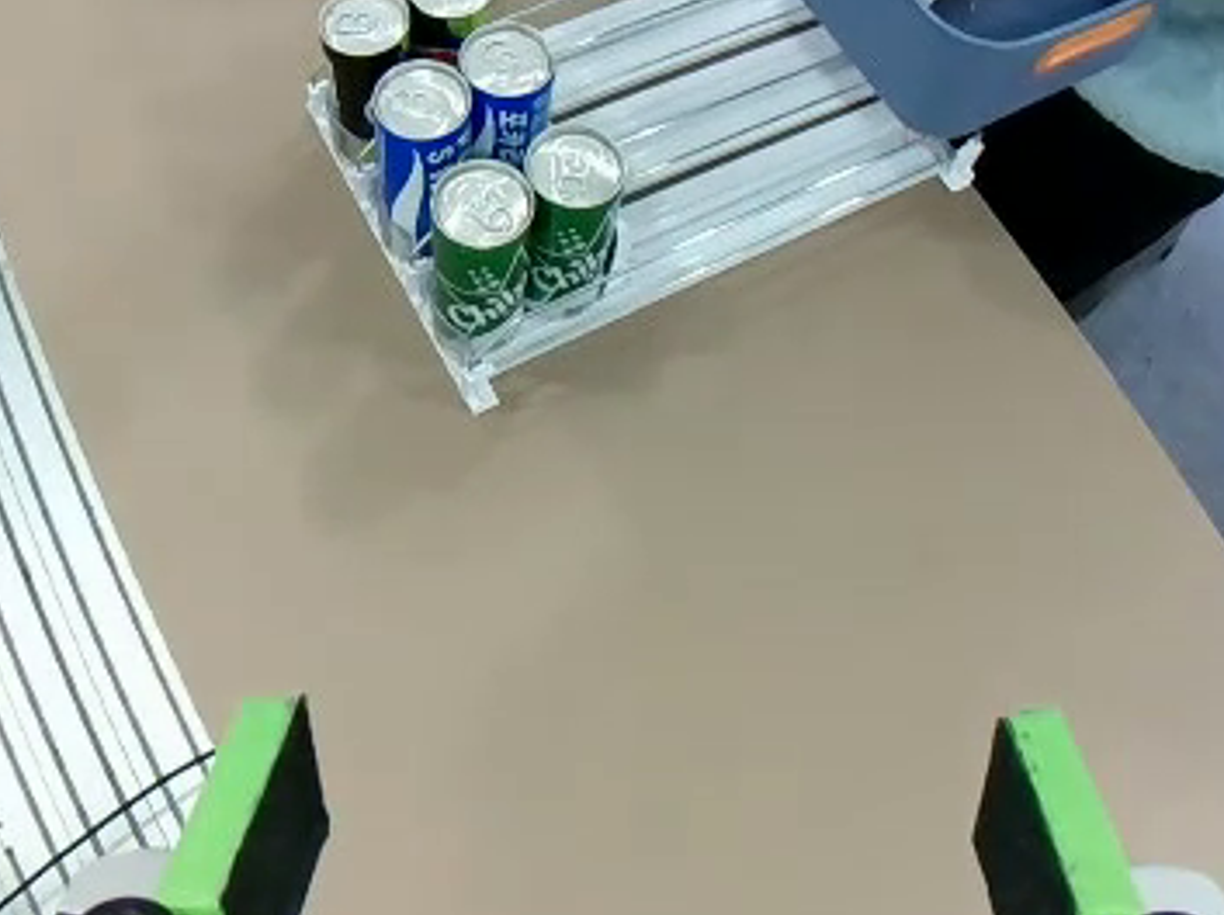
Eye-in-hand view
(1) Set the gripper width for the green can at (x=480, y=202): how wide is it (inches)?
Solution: 1.9
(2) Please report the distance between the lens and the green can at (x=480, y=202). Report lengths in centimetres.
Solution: 61.6
